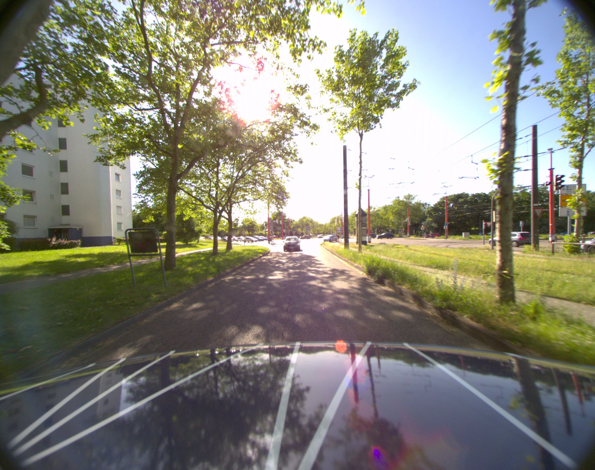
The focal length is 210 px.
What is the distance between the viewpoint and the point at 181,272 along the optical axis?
897cm

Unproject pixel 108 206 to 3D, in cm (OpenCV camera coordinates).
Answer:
(-2524, -383, 2826)

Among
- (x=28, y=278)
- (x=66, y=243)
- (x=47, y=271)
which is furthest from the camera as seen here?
(x=66, y=243)

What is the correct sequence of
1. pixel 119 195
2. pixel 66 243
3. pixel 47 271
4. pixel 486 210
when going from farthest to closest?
pixel 486 210, pixel 119 195, pixel 66 243, pixel 47 271

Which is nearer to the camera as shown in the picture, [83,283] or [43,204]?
[83,283]

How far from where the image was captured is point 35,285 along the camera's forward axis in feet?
25.2

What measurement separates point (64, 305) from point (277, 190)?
1853cm

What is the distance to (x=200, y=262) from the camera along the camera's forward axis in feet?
43.1

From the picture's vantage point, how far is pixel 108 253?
58.8 ft

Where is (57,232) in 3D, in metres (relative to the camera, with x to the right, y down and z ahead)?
(-29.12, -0.30, 25.56)

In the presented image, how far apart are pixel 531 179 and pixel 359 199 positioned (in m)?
12.1

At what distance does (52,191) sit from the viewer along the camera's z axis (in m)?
25.3

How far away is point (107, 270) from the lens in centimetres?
1099

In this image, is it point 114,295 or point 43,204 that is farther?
point 43,204

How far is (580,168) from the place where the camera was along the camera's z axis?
37.2 feet

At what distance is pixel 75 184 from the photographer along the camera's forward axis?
2619 centimetres

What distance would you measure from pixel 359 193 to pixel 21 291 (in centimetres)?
1424

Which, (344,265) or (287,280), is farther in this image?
(344,265)

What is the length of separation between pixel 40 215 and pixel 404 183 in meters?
37.9

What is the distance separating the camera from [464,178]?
14.6 meters

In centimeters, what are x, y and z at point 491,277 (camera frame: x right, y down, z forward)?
(600, 133, 642)

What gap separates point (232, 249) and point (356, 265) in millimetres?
19008

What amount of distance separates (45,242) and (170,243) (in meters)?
20.7
